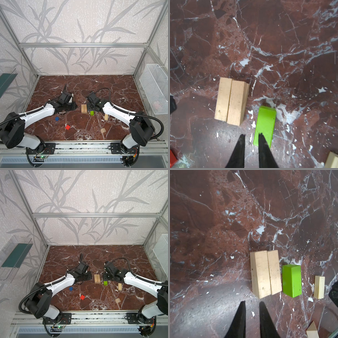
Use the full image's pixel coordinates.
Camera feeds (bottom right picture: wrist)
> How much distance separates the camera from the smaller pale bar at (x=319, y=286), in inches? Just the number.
10.7
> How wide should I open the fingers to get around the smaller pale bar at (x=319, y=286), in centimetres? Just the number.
3.0
